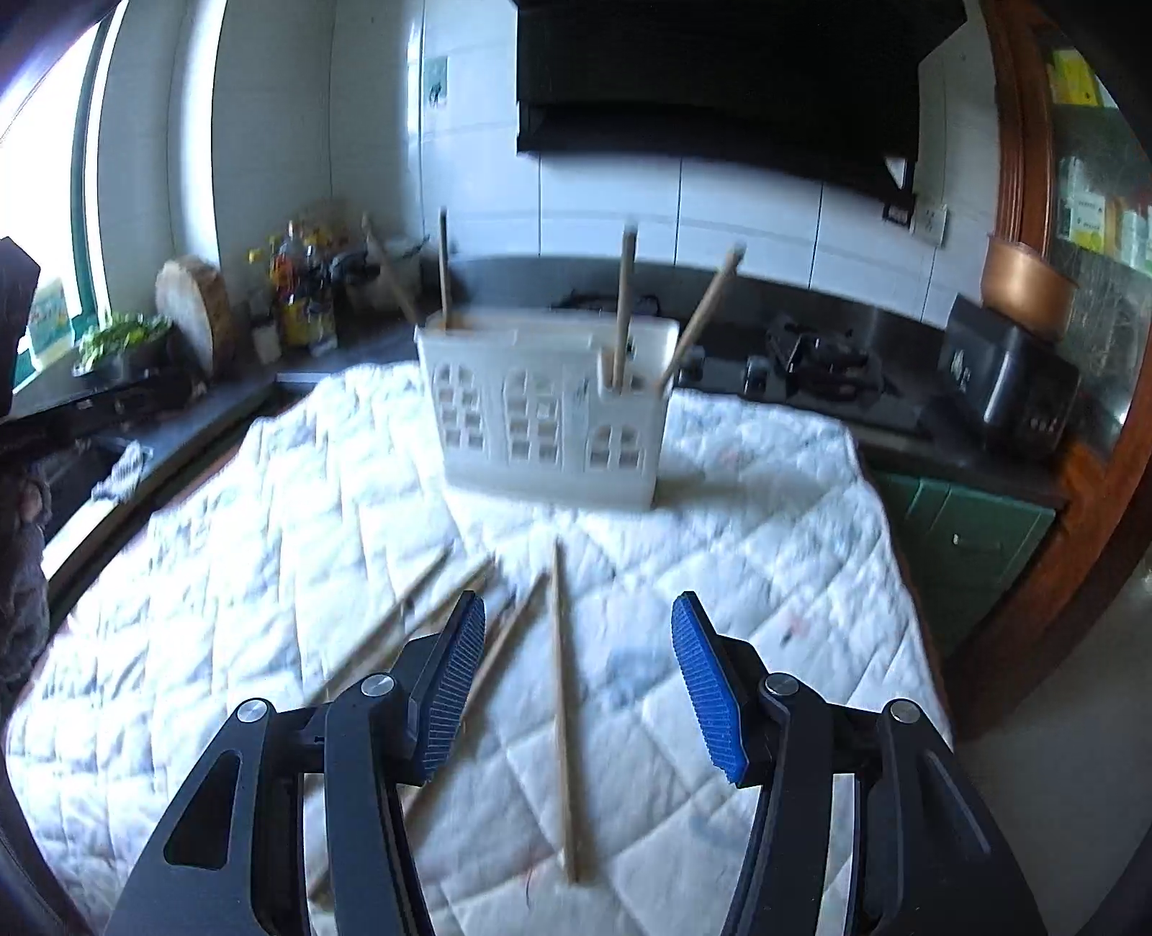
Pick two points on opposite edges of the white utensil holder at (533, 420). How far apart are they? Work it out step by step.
Actual size ≈ 15.4 cm
Opposite edges: (537, 499), (548, 312)
Size in pixels = √((548 - 537)² + (499 - 312)²) = 187 px
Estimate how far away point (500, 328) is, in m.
0.348
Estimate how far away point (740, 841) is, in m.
0.159
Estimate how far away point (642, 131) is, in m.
0.700
